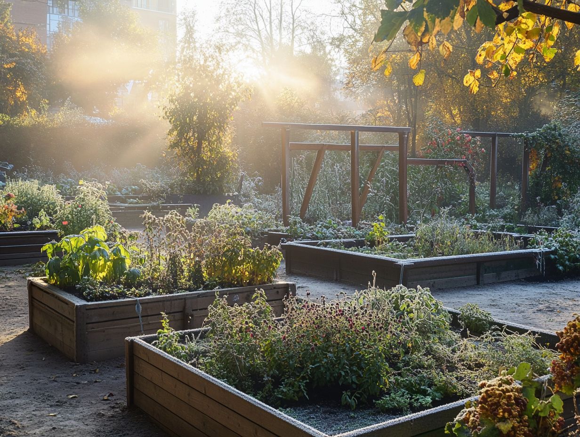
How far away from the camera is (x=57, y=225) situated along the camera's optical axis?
26.7ft

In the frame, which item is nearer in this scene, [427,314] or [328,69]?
[427,314]

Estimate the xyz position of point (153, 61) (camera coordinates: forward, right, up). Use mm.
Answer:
(42188, -9645, 11111)

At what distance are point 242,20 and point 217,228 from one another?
100ft

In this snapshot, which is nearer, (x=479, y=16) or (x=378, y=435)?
(x=479, y=16)

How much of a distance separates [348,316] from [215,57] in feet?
36.5

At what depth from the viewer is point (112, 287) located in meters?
4.96

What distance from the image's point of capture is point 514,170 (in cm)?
2031

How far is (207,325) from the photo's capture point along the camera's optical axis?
4.50 metres

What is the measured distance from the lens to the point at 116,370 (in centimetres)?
435

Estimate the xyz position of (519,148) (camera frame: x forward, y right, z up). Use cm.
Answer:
(1991, 766, 235)

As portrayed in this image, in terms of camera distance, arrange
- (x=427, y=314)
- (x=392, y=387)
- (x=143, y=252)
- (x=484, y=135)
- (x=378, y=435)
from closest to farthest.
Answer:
(x=378, y=435) < (x=392, y=387) < (x=427, y=314) < (x=143, y=252) < (x=484, y=135)

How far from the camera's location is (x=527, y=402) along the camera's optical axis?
192 cm

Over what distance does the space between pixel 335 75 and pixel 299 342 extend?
1446 inches

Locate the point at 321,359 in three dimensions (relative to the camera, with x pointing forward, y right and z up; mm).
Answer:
(3174, 169, -751)

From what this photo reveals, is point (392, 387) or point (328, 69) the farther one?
point (328, 69)

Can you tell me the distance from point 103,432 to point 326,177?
9323mm

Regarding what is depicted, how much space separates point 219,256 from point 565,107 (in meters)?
14.3

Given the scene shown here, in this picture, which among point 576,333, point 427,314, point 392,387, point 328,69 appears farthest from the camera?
point 328,69

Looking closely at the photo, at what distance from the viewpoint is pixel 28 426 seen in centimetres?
338

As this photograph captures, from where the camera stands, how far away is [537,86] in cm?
1998

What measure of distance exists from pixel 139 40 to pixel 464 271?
4176 cm

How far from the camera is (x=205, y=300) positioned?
4906mm
